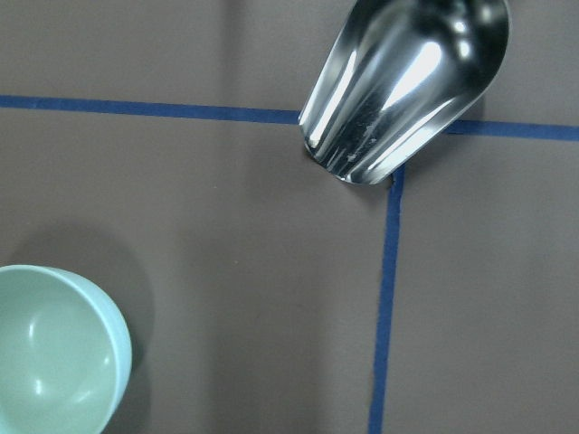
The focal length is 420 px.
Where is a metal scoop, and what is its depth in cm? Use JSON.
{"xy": [411, 62], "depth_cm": 27.0}
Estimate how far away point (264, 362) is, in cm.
31.6
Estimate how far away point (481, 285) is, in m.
0.293
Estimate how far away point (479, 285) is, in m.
0.293
